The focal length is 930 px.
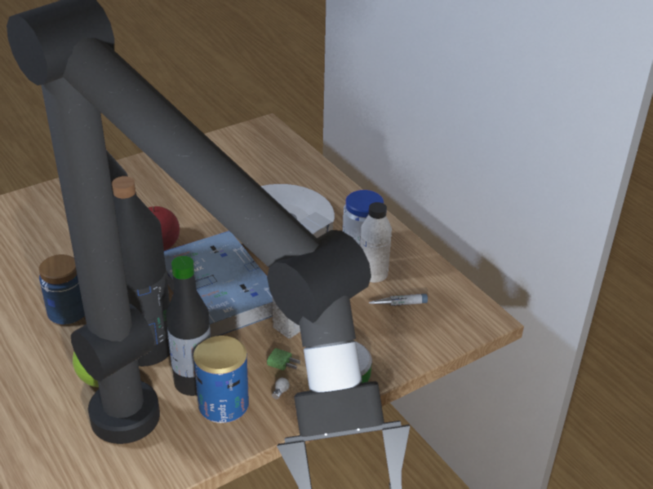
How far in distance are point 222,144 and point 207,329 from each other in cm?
69.3

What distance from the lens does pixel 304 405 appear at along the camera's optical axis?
95.4cm

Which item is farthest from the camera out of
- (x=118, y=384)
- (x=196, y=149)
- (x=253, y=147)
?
(x=253, y=147)

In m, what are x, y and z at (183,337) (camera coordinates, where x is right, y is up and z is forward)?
(-0.201, -0.130, 1.301)

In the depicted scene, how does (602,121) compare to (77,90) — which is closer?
(77,90)

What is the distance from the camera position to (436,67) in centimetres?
171.8

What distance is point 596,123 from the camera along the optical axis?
1.42 metres

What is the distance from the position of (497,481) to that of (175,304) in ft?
3.38

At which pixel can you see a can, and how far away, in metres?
[221, 379], 1.274 metres

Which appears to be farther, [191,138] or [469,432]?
[469,432]

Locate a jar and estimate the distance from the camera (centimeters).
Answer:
(61, 289), 143.8 centimeters

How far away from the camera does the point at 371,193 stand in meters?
1.60

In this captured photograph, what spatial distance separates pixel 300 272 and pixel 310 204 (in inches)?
32.35

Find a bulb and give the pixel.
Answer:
(280, 387)

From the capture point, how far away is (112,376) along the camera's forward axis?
1242 mm

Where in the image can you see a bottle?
(377, 240)

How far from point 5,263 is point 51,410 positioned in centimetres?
36.9

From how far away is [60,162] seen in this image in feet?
3.41

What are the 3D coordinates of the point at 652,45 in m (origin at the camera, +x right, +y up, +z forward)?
(0.452, 0.277, 1.285)

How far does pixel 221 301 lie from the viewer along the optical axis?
1.49 meters

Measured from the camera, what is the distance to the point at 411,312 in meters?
1.53
